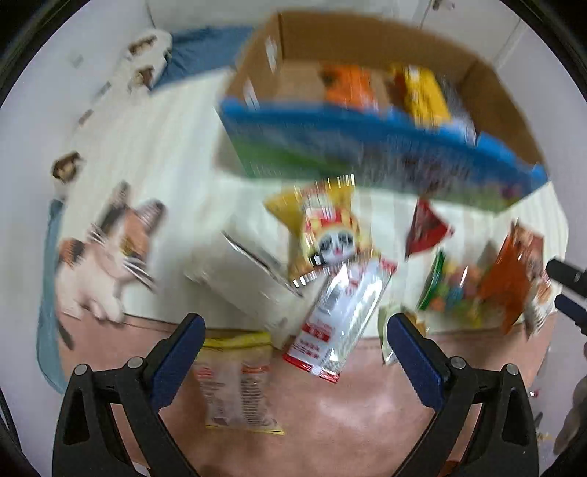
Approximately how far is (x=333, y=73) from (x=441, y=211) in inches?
9.28

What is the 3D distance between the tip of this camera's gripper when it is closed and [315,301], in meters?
0.075

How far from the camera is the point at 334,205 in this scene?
0.666 feet

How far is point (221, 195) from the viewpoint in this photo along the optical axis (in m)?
0.212

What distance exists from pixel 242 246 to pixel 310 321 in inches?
3.64

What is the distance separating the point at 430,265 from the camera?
0.204m

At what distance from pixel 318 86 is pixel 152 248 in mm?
293

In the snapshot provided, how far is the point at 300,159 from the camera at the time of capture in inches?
7.13

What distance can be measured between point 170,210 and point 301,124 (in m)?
0.153

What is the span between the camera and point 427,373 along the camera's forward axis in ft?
0.195

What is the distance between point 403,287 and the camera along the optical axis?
7.92 inches

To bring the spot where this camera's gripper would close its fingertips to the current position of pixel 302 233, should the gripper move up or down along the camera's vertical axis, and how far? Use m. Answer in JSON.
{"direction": "up", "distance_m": 0.048}

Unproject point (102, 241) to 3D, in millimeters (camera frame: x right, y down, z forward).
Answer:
(-221, -8, 190)

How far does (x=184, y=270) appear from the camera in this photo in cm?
19.4

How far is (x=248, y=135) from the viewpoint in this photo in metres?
0.155

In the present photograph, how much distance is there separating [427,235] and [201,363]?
0.856 feet

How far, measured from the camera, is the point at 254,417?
0.585 ft

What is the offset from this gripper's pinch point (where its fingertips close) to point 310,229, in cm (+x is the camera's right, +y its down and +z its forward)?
(1.4, -5.1, 6.5)

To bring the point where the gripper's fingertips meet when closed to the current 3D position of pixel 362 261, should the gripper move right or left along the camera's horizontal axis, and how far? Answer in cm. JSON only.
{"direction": "right", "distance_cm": 6.4}

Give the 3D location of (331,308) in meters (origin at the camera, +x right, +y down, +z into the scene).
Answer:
(0.034, 0.055, 0.200)

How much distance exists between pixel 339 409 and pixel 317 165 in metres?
0.237

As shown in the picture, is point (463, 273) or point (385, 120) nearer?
point (385, 120)

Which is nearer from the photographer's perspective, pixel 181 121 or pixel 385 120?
pixel 385 120

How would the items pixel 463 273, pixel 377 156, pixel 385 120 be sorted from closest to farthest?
1. pixel 385 120
2. pixel 377 156
3. pixel 463 273

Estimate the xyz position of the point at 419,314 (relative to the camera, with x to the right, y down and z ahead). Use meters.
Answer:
(0.126, 0.067, 0.196)

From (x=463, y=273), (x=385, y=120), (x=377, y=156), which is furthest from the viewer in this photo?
(x=463, y=273)

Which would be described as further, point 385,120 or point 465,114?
point 465,114
